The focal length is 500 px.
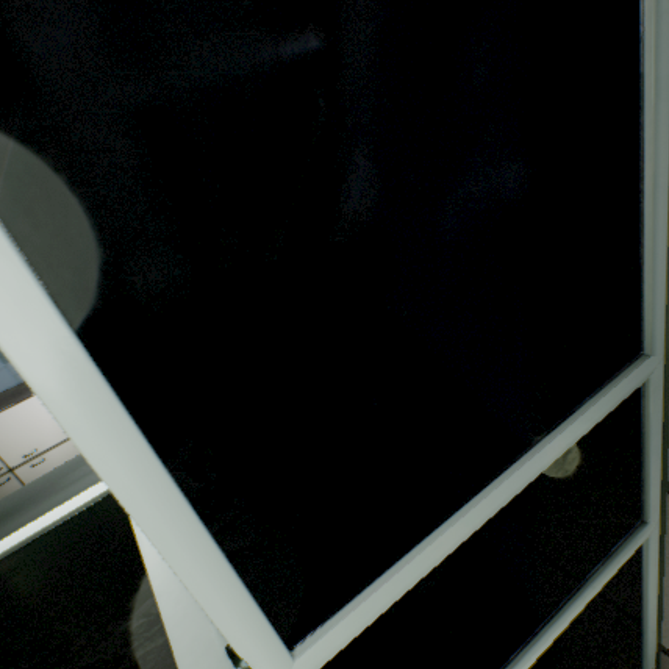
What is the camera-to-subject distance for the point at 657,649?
201 cm

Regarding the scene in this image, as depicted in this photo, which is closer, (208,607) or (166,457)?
(166,457)

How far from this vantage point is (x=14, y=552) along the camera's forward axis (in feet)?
4.91

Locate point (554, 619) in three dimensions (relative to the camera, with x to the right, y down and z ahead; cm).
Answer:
(69, 90, 144)

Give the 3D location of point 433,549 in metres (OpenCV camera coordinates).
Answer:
(0.22, 0.47, 1.03)

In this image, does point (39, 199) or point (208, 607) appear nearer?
point (39, 199)

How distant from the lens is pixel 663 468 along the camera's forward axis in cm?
154

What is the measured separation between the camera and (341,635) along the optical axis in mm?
950

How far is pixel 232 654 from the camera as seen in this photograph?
33.1 inches

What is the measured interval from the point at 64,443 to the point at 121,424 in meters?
5.71

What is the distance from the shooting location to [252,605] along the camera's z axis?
2.69 feet

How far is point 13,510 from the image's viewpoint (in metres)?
3.39

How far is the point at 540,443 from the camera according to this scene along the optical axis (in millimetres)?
1174

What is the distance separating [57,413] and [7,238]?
0.20 meters

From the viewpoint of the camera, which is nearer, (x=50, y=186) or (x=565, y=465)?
(x=50, y=186)

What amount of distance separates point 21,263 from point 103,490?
1.25 metres

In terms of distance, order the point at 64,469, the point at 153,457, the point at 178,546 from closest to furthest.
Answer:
the point at 153,457
the point at 178,546
the point at 64,469

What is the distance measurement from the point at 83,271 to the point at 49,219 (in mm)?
63

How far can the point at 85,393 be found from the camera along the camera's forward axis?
0.62m

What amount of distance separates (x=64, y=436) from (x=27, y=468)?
1.53ft

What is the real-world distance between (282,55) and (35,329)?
1.48ft

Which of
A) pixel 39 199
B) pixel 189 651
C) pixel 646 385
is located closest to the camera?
pixel 39 199

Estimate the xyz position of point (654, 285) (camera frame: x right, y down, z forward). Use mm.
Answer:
(826, -121, 1239)
